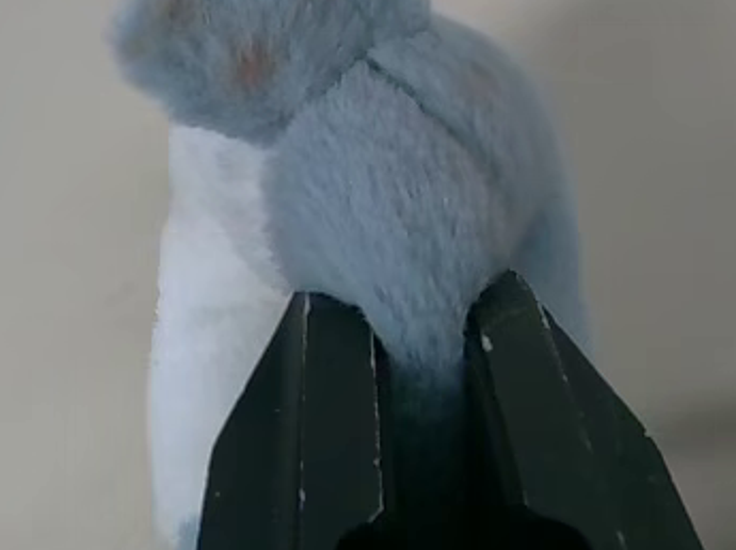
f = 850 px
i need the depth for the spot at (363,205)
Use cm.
7.7

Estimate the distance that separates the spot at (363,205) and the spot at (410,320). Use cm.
1.1

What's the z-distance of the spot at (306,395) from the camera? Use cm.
6.8

